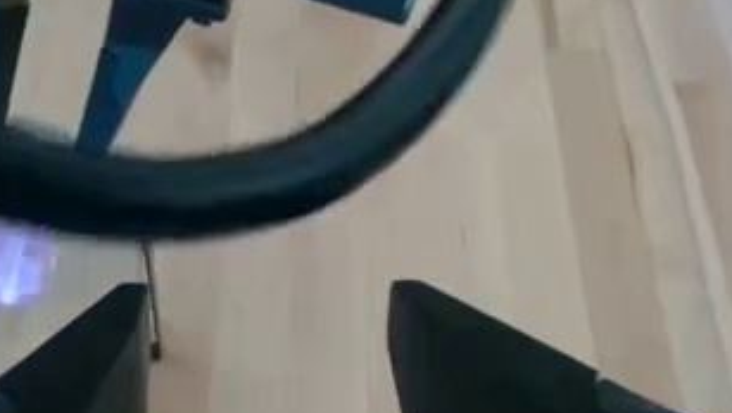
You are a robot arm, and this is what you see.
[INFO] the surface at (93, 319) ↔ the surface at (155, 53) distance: 0.129 metres.
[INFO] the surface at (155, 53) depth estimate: 0.200 metres.
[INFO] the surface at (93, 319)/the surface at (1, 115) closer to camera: The surface at (93, 319).
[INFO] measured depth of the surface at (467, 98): 0.590 metres.
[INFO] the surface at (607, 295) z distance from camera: 0.533 metres.
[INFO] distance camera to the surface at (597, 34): 0.641 metres.
